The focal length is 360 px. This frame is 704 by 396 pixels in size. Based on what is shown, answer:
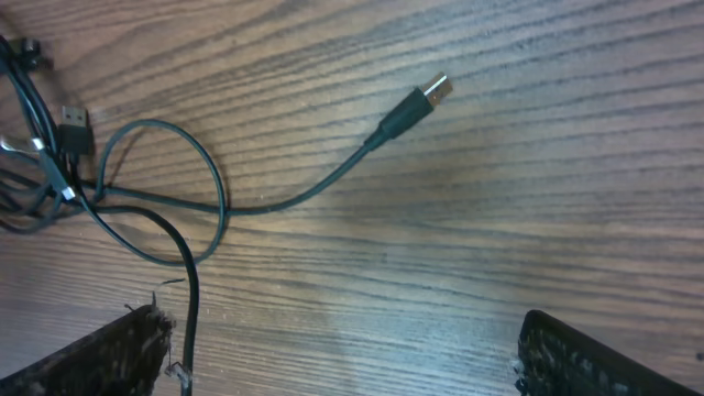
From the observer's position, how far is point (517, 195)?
6.84 inches

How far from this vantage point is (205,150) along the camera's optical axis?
21.7cm

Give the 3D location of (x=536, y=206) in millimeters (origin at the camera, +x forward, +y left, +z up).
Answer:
(172, -91, -5)

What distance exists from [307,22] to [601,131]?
15.1 cm

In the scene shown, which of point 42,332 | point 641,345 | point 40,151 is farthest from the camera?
point 42,332

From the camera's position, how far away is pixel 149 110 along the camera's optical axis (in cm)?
22.3

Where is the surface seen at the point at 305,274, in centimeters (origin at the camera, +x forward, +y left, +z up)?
(21.4, 2.6, -4.7)

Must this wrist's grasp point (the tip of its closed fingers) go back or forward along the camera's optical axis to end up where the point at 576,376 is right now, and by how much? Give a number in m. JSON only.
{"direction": "back", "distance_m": 0.021}

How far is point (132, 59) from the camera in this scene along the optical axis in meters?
0.219

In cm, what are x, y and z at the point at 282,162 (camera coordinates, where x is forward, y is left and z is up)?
(20.4, 3.8, 1.9)

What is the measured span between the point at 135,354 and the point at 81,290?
0.250 metres

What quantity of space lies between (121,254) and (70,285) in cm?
6.2

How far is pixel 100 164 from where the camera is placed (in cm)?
23.6

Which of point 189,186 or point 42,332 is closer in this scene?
point 189,186

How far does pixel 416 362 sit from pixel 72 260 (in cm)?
25.9

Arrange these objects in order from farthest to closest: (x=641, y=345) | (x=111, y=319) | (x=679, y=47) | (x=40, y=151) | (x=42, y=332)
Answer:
(x=42, y=332)
(x=111, y=319)
(x=40, y=151)
(x=641, y=345)
(x=679, y=47)

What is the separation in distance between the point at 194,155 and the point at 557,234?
8.15 inches

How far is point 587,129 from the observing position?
16.1 centimetres

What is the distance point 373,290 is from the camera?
0.668ft

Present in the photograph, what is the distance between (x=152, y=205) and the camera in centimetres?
23.6

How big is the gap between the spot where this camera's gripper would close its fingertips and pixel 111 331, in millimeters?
54

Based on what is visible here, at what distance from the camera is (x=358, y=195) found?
196 mm

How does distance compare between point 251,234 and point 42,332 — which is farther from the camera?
point 42,332

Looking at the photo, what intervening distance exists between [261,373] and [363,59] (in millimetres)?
206

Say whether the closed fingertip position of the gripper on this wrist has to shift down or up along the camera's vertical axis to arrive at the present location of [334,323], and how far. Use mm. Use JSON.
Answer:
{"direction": "down", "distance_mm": 42}

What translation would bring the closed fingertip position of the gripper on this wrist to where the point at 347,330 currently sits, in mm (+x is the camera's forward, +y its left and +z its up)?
(118, 1, -46)
